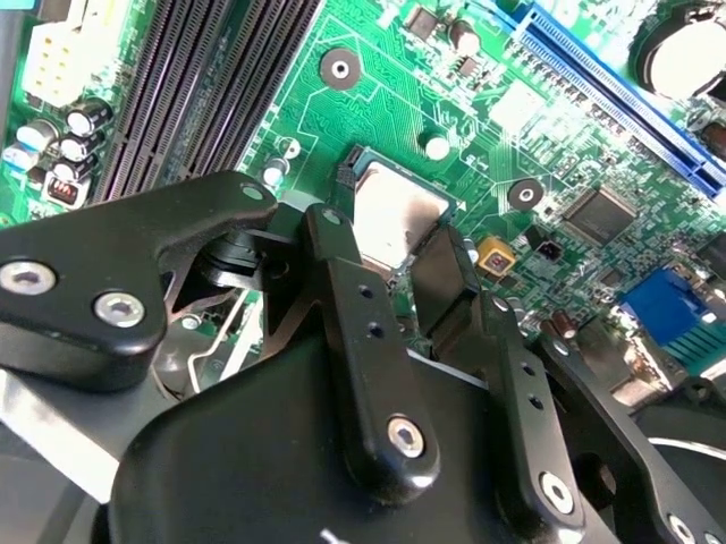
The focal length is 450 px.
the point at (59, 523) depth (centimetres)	21
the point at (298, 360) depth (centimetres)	8
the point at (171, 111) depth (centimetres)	13
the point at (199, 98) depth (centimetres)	13
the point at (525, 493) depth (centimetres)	7
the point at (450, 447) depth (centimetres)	8
